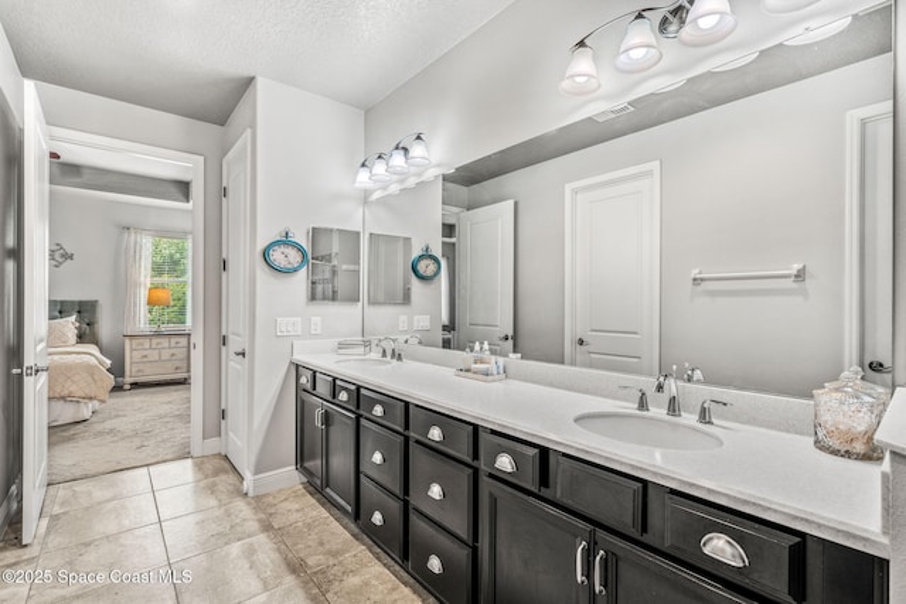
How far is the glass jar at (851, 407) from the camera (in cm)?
104.0
